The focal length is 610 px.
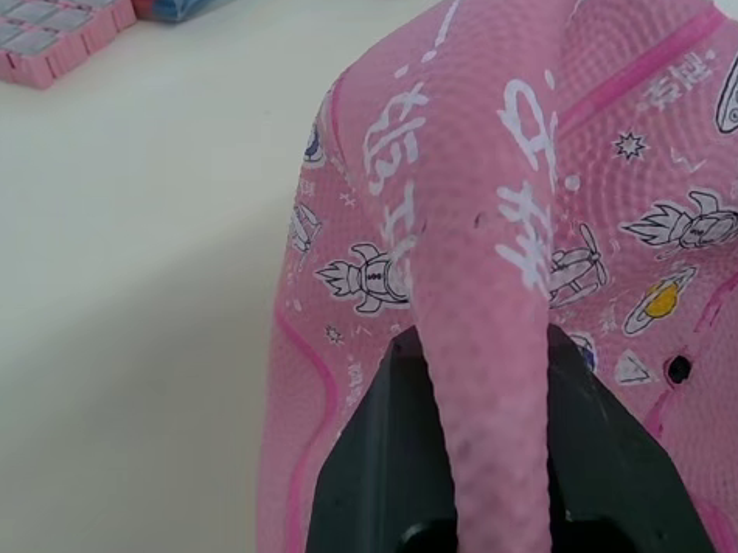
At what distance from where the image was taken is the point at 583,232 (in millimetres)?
106

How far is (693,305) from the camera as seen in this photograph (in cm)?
12.9

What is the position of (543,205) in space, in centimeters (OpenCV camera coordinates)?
(1.9, -0.8, 6.5)

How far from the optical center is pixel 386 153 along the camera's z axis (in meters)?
0.075

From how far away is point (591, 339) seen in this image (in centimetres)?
13.1

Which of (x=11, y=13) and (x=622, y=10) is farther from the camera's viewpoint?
(x=11, y=13)

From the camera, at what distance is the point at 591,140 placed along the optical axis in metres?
0.100

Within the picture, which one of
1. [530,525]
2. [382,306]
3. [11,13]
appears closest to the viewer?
[530,525]

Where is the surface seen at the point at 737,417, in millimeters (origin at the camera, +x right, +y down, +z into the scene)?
(81, 31, 129)

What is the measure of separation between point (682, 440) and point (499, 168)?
0.339ft

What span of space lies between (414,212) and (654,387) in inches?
3.92

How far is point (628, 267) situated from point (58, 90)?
0.336m

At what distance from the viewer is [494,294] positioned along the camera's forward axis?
0.197 feet

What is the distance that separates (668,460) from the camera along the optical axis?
6.0 centimetres

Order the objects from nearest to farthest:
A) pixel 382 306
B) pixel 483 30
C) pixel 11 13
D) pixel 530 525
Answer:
pixel 530 525 < pixel 483 30 < pixel 382 306 < pixel 11 13

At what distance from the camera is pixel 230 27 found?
40.0cm

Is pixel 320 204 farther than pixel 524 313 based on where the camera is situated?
Yes

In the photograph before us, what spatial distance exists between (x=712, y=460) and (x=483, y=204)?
0.338 ft

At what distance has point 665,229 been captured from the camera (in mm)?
109

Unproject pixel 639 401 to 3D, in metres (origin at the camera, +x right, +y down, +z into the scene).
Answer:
(0.063, 0.029, 0.138)

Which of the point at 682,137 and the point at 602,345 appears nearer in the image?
the point at 682,137

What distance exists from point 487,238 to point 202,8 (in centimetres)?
41.9
